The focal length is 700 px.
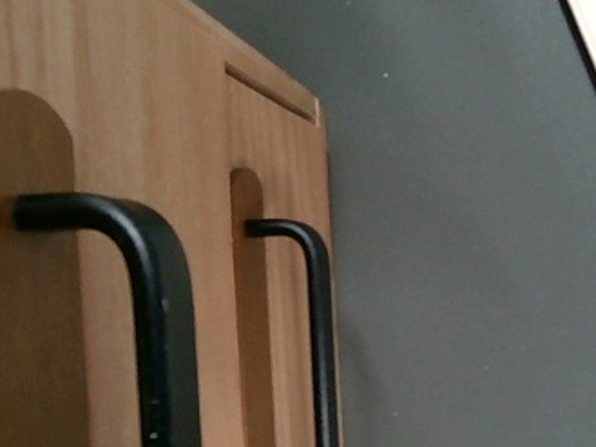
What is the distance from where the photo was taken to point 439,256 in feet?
1.312

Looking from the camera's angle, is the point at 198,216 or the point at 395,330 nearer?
the point at 198,216

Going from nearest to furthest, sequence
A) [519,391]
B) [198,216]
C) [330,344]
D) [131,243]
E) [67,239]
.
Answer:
1. [131,243]
2. [67,239]
3. [198,216]
4. [330,344]
5. [519,391]

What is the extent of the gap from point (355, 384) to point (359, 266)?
71 millimetres

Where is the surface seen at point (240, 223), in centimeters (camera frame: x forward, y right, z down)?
(27.9, -2.1, 0.0)

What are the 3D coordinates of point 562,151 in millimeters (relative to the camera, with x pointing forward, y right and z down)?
(377, 147, -41)

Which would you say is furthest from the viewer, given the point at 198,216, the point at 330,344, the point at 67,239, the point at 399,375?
the point at 399,375

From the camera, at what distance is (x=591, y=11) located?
1.220 feet

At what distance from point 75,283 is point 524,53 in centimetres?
30.0

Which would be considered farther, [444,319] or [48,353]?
[444,319]

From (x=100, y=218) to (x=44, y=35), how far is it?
2.13 inches

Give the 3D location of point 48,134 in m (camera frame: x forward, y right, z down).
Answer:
(0.170, -0.055, -0.019)

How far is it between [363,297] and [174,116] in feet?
0.697

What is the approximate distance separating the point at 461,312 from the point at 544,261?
0.184 ft

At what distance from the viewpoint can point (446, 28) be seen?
402 millimetres

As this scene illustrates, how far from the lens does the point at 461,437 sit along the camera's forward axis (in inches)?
15.41

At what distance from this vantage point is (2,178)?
0.154 metres

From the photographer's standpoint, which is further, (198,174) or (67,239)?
(198,174)

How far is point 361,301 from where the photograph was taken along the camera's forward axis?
0.415 m

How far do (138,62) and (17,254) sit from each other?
82mm

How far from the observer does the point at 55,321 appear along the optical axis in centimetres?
16.3

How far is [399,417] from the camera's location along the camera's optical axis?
40.5 cm

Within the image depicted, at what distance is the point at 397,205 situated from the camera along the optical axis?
0.409 metres
